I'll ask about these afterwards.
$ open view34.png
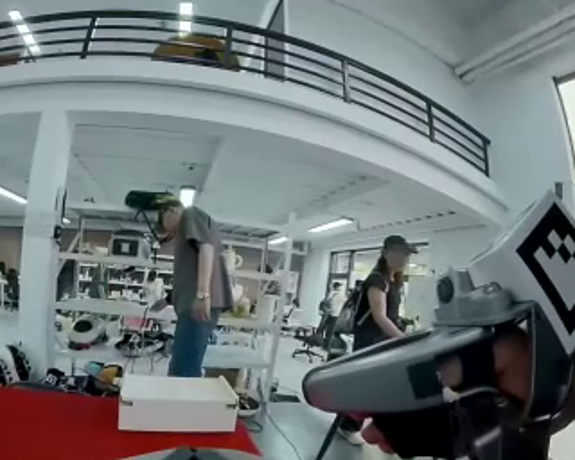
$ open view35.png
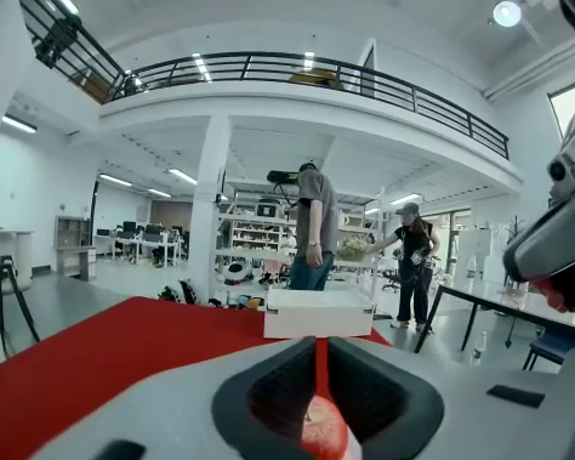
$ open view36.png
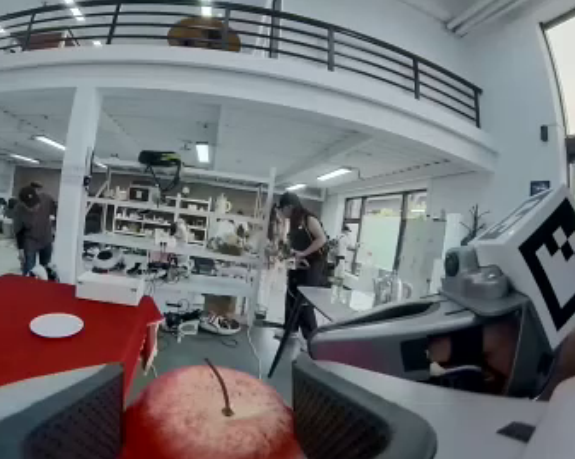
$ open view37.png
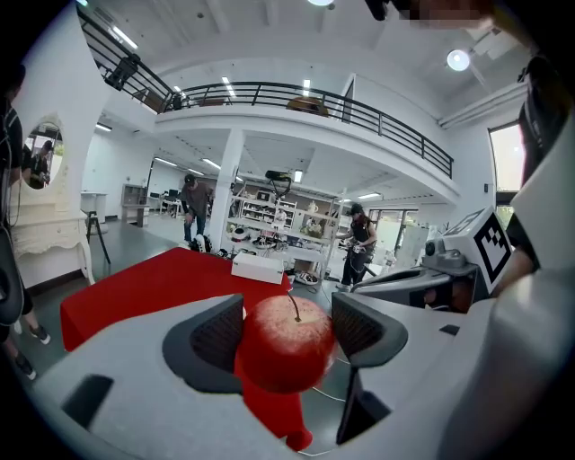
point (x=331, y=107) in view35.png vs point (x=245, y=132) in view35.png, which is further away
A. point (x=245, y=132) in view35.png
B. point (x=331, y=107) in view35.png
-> A. point (x=245, y=132) in view35.png
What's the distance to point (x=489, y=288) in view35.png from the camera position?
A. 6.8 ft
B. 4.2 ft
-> A. 6.8 ft
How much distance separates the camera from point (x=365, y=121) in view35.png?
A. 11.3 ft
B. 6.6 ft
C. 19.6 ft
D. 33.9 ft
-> B. 6.6 ft
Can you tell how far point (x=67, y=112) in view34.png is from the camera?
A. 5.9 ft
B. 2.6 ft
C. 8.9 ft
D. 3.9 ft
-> A. 5.9 ft
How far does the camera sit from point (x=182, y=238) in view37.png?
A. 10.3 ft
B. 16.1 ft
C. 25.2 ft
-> A. 10.3 ft
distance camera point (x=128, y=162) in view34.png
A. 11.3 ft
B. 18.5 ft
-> A. 11.3 ft
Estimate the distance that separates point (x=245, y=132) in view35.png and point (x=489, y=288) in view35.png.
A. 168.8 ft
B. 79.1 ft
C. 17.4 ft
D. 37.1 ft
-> C. 17.4 ft
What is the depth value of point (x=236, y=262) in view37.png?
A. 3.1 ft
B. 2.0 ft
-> B. 2.0 ft
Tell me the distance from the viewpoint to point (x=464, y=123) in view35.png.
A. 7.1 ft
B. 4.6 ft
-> A. 7.1 ft
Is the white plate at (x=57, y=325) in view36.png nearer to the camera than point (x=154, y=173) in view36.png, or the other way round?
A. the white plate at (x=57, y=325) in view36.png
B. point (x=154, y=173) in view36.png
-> A. the white plate at (x=57, y=325) in view36.png
